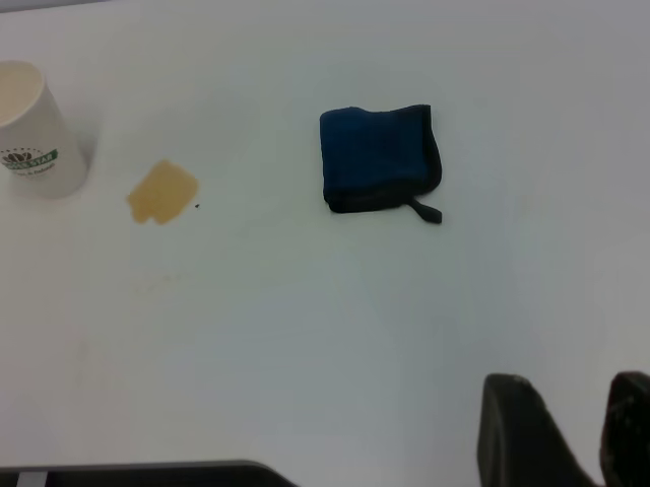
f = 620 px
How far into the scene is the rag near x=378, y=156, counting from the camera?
58.3 cm
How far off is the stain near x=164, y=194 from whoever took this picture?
60.3 cm
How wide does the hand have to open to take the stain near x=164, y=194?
7.1 cm
